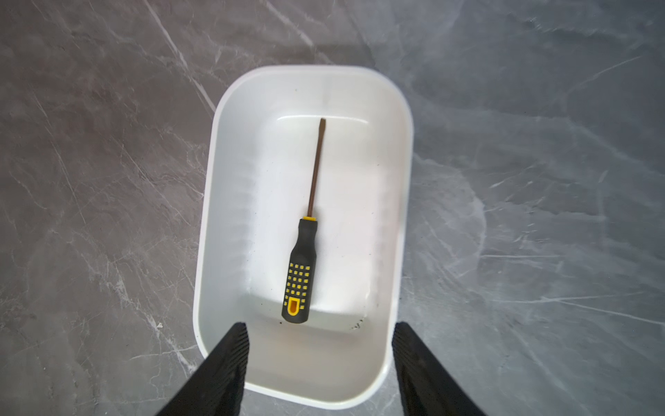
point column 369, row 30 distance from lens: 25 cm.
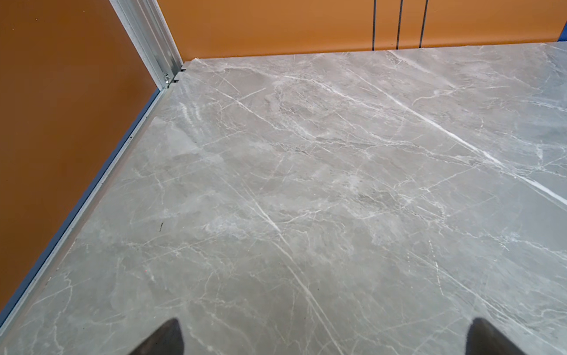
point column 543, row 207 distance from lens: 22 cm.
